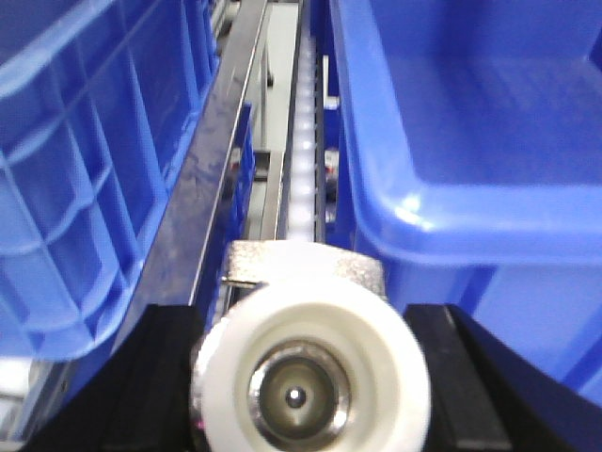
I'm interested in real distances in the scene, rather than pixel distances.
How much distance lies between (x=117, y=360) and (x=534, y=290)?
146 millimetres

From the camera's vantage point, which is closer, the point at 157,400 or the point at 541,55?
the point at 157,400

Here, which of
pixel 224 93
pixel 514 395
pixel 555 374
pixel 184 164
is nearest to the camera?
pixel 514 395

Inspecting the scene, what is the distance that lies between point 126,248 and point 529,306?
0.769ft

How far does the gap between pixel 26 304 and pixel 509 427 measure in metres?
0.255

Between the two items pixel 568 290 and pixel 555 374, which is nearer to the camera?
pixel 568 290

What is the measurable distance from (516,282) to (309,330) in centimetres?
10.8

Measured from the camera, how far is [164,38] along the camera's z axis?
0.363 m

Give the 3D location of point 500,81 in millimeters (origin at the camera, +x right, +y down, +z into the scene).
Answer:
(232, -149, 536)

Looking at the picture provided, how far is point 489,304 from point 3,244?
0.715 feet

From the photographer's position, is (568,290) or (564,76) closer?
(568,290)

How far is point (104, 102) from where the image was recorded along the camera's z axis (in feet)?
0.859

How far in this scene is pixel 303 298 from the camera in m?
0.085

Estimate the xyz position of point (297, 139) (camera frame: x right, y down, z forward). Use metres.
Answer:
(-0.002, -0.073, 0.478)

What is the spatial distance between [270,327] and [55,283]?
0.203 meters

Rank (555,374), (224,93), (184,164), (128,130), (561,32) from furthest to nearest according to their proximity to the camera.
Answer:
(561,32) → (224,93) → (184,164) → (128,130) → (555,374)

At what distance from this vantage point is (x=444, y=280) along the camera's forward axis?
0.556 feet

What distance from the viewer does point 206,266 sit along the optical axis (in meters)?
0.298

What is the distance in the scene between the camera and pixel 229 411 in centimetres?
7.9

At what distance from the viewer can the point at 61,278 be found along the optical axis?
24.6 cm

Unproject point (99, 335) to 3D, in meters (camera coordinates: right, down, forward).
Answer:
(-0.120, 0.075, 0.279)

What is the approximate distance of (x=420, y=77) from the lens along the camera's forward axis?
0.545 m

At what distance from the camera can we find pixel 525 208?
14.4cm
